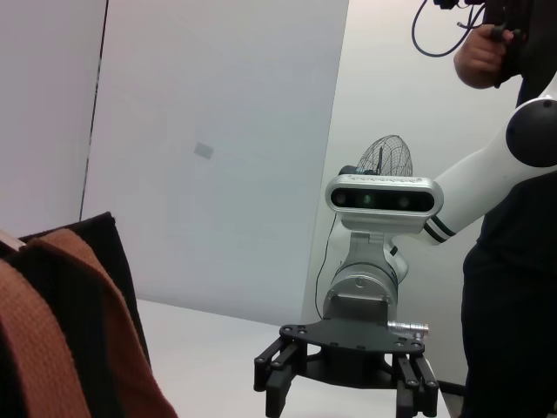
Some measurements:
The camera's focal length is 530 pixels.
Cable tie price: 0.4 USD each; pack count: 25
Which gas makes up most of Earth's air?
Nitrogen
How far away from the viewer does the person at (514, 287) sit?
From the viewpoint of this photo, the person at (514, 287) is 94.6 cm away.
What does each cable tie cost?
0.4 USD
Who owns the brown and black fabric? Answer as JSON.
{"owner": null, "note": "can't tell from the photo"}
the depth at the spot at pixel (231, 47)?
The spot at pixel (231, 47) appears at a camera distance of 83.9 cm.
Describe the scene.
A white robot arm with a camera and a black gripper reaches over a white surface, with pale panels behind it. Someone in dark clothing stands on the right, partly out of view. Brown and black fabric fills the lower left corner.
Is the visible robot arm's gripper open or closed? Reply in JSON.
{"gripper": "open"}
